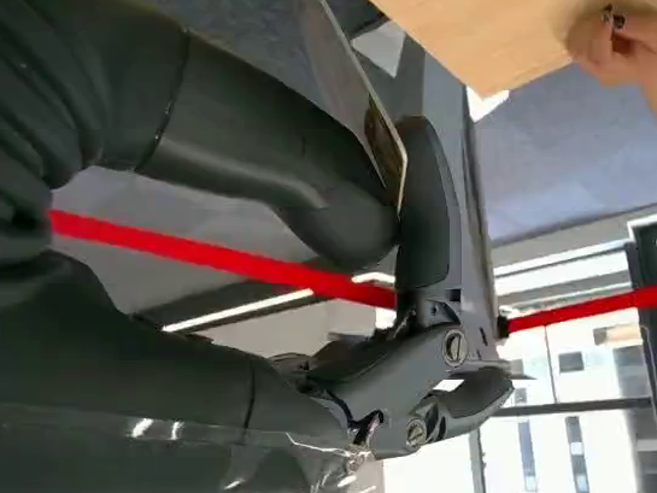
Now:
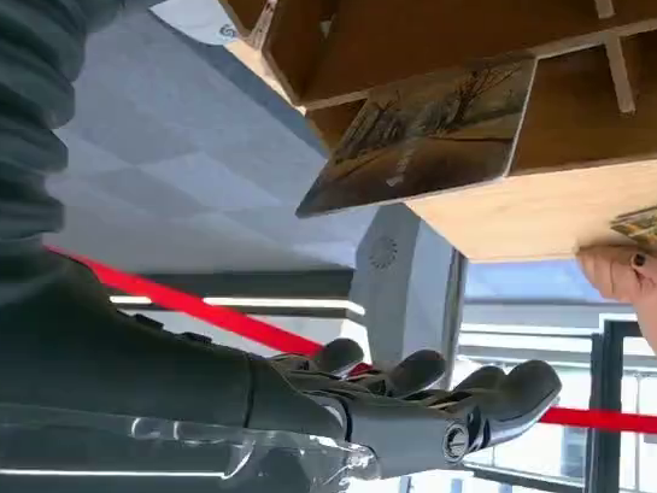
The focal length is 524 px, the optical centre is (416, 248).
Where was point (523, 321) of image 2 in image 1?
[552, 250]
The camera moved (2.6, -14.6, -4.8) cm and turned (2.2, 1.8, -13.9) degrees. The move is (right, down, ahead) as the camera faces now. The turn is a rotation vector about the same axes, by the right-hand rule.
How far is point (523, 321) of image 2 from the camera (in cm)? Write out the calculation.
In image 1: (552, 250)
Lens distortion: small
Without the rotation = (552, 250) rotated by (-2.2, -1.8, 13.9) degrees = (528, 300)
Parallax in y = 300 − 321 = -21 px
Pixels from centre = 300 − 248 = 52 px
Depth = (focal length × move down − pixels from centre × move ahead) ÷ parallax = (524 × (-14.6) − 52 × (-4.8)) ÷ (-21) = (-7650.4 − (-249.6)) ÷ (-21) = -7400.8 ÷ (-21) = 352.4 cm
